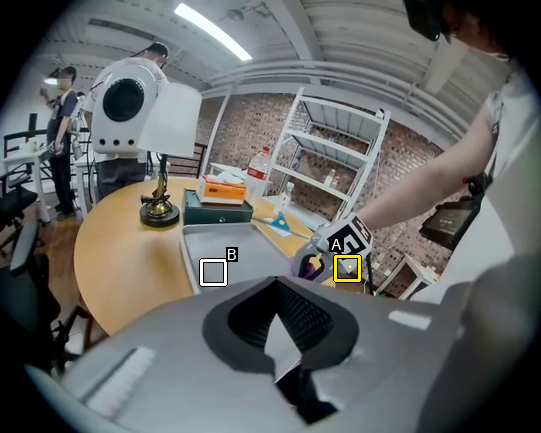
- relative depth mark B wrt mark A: 5.1 centimetres.
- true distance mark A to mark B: 26.2 centimetres.
